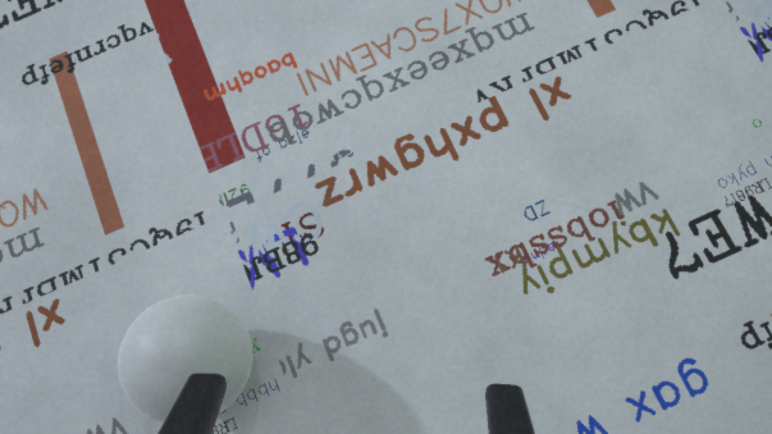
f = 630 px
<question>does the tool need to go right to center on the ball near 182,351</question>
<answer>No</answer>
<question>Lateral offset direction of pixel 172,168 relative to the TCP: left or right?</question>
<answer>left</answer>
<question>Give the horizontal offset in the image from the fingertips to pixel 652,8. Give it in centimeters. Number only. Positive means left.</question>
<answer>-9.7</answer>
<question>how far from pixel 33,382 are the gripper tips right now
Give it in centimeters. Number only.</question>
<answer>15.7</answer>
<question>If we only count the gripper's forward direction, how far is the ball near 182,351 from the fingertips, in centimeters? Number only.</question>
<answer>4.2</answer>
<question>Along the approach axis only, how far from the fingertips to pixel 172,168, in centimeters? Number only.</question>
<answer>11.9</answer>
